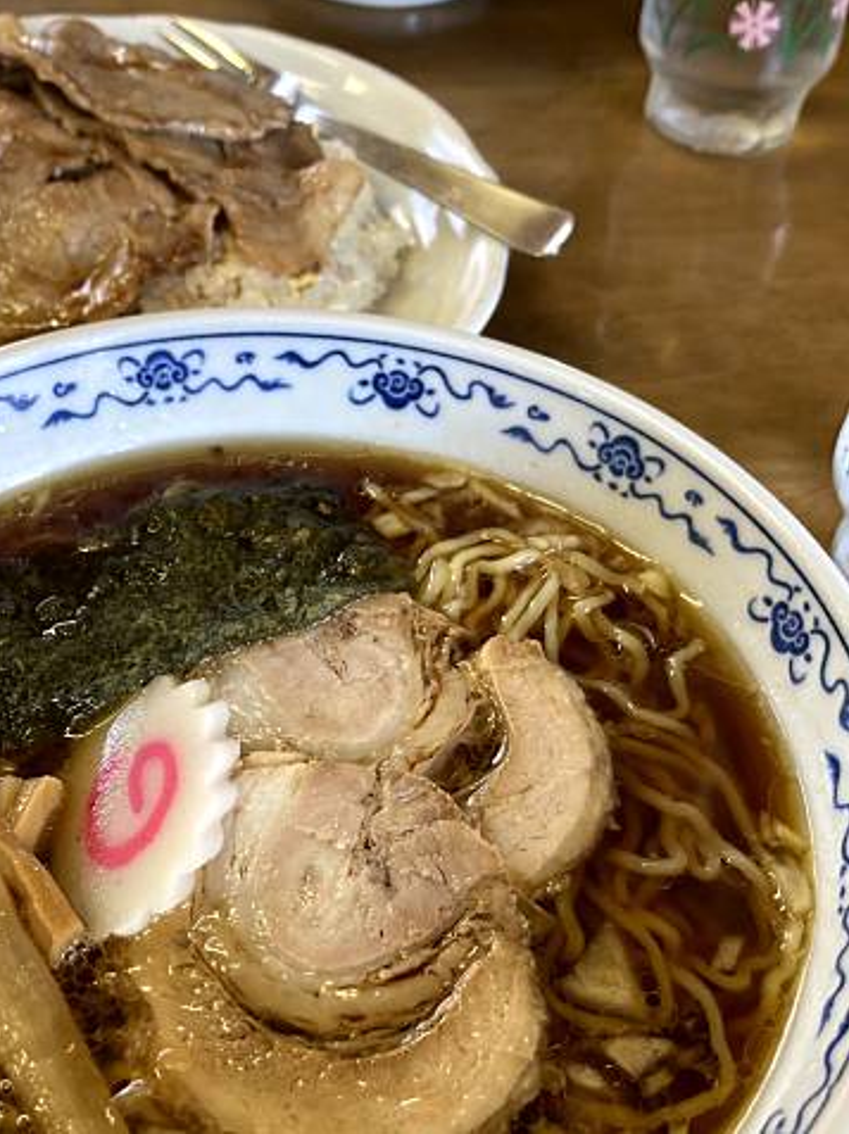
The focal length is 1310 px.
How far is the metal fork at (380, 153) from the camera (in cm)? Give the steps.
Edges: (166, 44), (567, 243)
Actual size ≈ 13.4 cm
Size in pixels = √((567 − 166)² + (243 − 44)²) = 448 px
Distance from the camera = focal length × actual size / size in pixels = 1310 × 13.4 / 448 = 39.2 cm
